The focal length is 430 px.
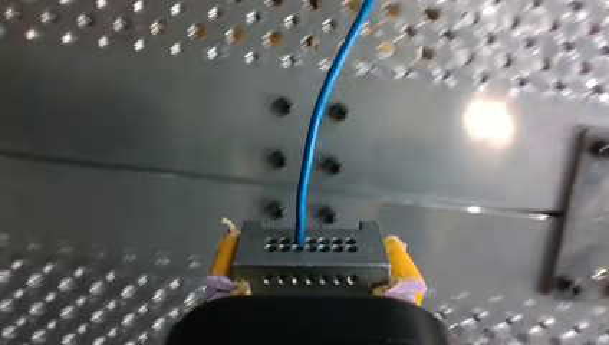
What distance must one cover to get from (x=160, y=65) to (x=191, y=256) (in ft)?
0.366

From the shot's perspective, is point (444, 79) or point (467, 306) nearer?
point (444, 79)

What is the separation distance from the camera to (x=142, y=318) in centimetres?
27.3

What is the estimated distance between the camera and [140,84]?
238 mm

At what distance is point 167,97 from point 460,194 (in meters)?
0.171

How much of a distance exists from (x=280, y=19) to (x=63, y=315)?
0.226 m

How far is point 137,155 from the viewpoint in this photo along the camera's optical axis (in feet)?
0.814

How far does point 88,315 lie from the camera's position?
0.275 metres

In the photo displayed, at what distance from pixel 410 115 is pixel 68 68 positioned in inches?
7.43

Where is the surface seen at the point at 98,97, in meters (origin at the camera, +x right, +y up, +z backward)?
(-0.116, 0.049, -0.241)

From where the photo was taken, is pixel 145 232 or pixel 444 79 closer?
pixel 444 79

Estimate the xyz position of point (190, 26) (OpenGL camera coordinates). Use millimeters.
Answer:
(-61, 84, -230)

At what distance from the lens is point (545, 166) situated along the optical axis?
23.5 centimetres

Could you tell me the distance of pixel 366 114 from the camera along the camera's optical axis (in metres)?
0.234

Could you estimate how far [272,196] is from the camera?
0.249 metres

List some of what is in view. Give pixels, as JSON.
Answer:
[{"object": "blue cable", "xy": [313, 134]}]

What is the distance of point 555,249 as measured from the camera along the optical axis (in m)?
0.245
